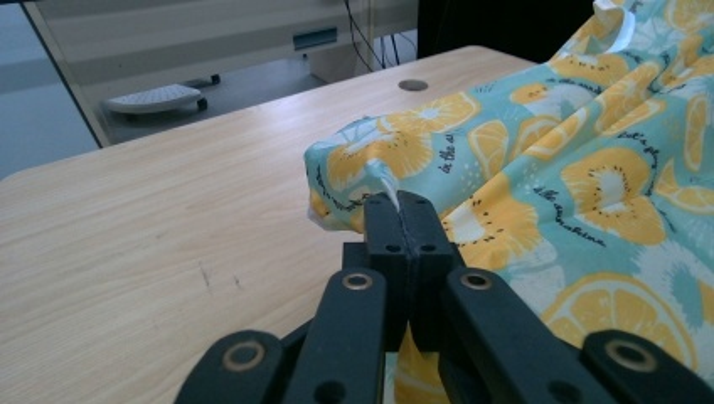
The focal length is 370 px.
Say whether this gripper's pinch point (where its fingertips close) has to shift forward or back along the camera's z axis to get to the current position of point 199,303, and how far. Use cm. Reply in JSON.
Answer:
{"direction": "forward", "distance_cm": 16.6}

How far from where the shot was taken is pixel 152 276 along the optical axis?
0.300 meters

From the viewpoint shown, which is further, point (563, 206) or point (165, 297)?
point (165, 297)

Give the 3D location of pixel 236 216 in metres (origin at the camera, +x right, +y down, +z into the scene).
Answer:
(-0.118, 0.014, 0.357)

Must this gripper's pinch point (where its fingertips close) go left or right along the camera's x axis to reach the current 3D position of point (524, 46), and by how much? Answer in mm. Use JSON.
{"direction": "right", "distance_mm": 531}

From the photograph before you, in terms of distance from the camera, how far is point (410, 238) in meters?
0.089

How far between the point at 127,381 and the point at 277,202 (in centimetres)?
19.1

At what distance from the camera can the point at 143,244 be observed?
1.077 ft

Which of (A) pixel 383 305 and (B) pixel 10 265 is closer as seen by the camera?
(A) pixel 383 305

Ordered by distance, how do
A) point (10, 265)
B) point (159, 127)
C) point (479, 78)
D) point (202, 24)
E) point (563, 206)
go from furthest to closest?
point (159, 127) > point (202, 24) > point (479, 78) > point (10, 265) > point (563, 206)

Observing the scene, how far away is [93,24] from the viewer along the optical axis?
1.116 meters

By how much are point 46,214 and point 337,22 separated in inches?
59.35

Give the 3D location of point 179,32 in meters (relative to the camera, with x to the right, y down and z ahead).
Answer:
(-0.620, -0.591, 1.265)

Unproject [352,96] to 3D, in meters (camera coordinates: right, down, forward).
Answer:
(-0.007, -0.164, 0.567)

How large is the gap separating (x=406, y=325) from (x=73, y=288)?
318 millimetres

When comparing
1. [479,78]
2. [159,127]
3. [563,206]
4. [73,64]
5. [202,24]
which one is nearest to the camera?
[563,206]

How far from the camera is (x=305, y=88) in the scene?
2029mm

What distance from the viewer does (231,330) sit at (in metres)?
0.261

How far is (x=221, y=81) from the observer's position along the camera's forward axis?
211.3 cm

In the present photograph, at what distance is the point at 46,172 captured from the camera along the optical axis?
419mm

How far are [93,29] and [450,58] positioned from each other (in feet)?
3.648

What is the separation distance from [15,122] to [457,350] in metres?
1.470

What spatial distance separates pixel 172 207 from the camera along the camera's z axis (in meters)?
0.368

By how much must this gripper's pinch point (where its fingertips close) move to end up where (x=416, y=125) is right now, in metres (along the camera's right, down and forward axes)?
(0.020, -0.045, 0.067)

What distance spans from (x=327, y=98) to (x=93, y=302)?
0.403 m

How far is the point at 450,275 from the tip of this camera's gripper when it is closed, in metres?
0.040
